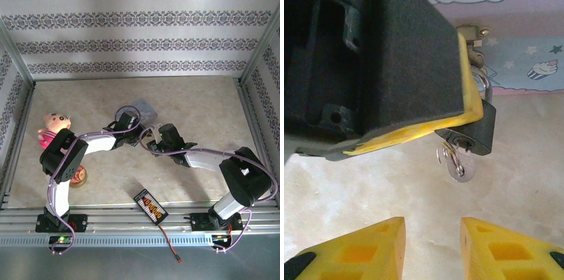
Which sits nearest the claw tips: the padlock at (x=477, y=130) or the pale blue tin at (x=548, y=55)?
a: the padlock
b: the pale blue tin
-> a
